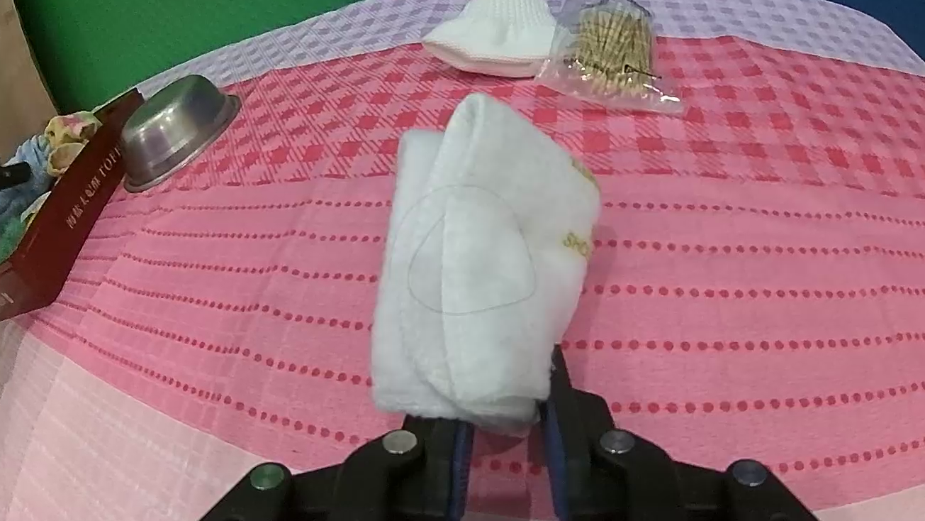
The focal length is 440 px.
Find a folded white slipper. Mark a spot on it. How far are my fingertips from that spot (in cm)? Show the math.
Where the fingertips would meet: at (505, 361), depth: about 12.9 cm
Folded white slipper: at (483, 263), depth: about 9.9 cm
Ahead = object depth - fingertip depth = 9.9 - 12.9 = -3.0 cm
Right of the fingertips: about -0.5 cm
Down from the fingertips: about -3.1 cm
Distance = sqrt(ahead^2 + right^2 + down^2) = sqrt((-3.0)^2 + (-0.5)^2 + (-3.1)^2) = 4.3 cm
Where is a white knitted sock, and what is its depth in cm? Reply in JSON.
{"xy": [497, 36], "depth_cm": 24.5}
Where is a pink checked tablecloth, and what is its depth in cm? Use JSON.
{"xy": [795, 249], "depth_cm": 14.5}
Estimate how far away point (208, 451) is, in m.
0.120
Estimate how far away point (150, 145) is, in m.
0.250
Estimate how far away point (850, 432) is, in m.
0.097
